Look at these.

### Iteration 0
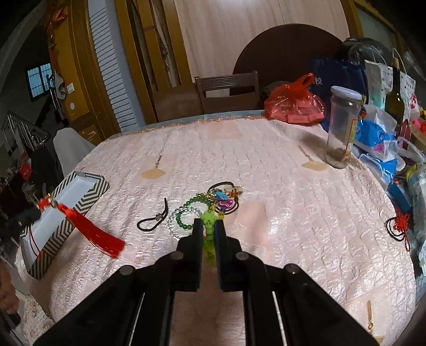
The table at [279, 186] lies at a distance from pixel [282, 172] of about 1.8 inches.
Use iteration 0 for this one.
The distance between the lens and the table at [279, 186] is 11.1 inches.

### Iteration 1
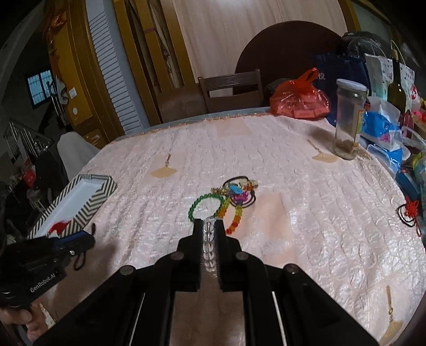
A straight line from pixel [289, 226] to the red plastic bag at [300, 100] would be 17.6 inches long.
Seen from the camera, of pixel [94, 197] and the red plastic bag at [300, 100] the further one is the red plastic bag at [300, 100].
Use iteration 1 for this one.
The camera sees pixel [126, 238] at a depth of 9.9 inches.

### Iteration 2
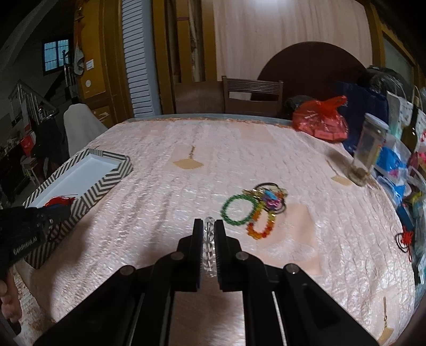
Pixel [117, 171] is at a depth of 12.5 inches.
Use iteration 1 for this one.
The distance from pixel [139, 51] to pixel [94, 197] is 45.8 inches.

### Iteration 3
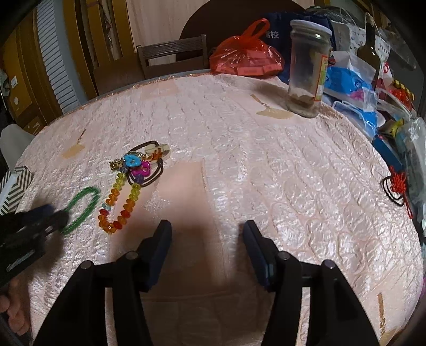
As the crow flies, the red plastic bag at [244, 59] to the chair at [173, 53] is 23.3 inches.
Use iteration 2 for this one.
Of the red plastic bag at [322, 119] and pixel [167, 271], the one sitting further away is the red plastic bag at [322, 119].
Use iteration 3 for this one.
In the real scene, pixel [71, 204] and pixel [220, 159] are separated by 7.8 inches, point to point.
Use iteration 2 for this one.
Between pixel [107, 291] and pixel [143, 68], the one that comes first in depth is pixel [107, 291].
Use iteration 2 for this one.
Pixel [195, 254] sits 3.1 inches from the camera.
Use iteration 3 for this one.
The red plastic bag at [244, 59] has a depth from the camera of 14.0 inches.
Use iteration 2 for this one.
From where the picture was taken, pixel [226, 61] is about 38.0 inches away.
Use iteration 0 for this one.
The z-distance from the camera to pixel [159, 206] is 11.8 inches.
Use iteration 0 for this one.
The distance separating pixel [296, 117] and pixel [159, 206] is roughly 19.6 inches.
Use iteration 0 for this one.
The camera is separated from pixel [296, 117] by 18.0 inches.
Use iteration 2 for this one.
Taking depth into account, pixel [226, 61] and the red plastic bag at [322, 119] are 35.2 inches apart.
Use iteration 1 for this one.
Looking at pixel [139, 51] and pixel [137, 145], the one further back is pixel [139, 51].
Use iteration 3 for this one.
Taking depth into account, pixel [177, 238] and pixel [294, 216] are 4.0 inches apart.
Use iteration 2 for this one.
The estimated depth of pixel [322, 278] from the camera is 5.8 inches.
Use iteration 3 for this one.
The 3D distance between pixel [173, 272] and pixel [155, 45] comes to 39.6 inches.
